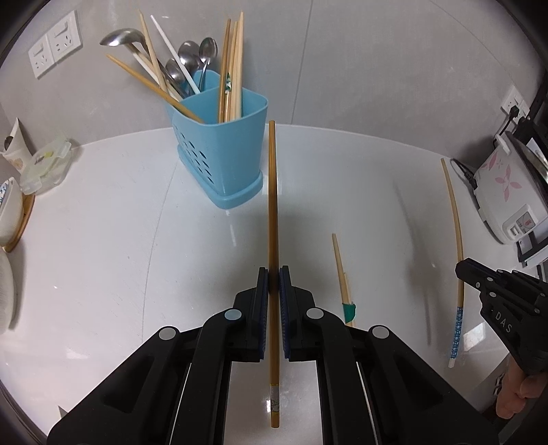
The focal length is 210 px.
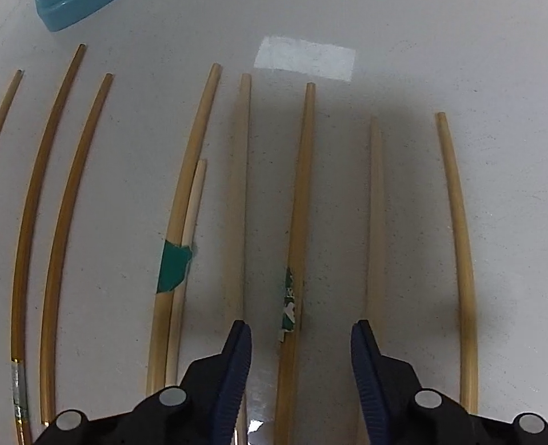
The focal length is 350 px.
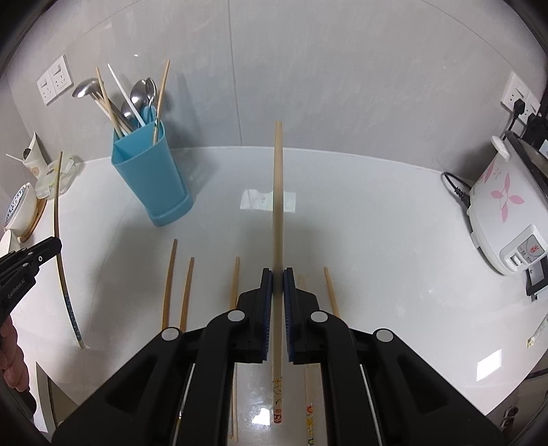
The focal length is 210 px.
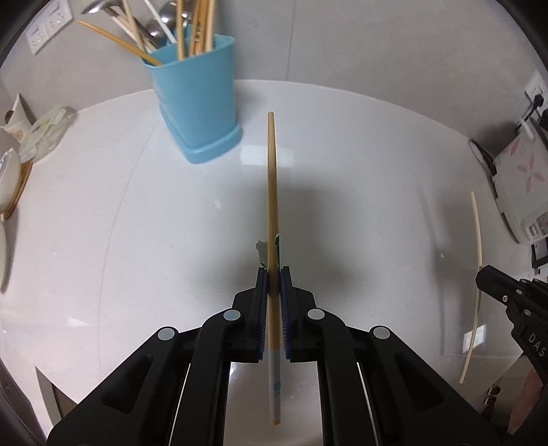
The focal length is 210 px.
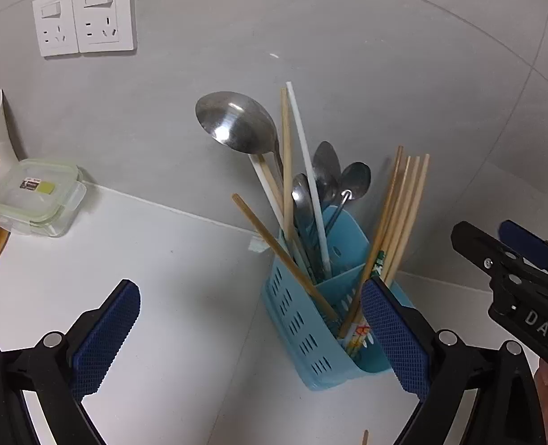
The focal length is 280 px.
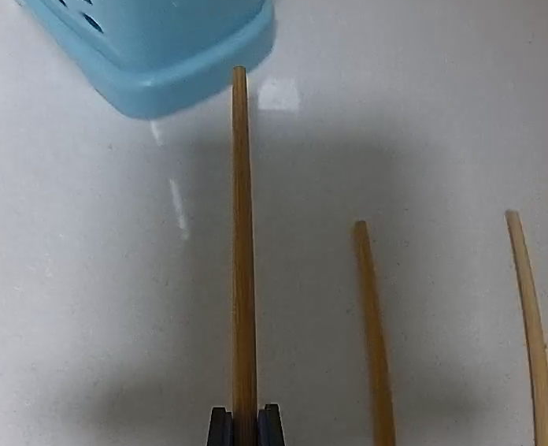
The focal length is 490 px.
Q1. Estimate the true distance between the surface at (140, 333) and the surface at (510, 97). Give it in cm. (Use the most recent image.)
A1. 19.4

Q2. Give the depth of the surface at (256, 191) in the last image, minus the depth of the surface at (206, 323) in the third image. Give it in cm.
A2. -5.1

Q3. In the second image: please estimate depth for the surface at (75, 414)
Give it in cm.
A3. 6.6

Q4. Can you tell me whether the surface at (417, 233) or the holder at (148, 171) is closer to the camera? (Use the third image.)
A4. holder at (148, 171)

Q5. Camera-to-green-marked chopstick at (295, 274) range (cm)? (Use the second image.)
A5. 14.3

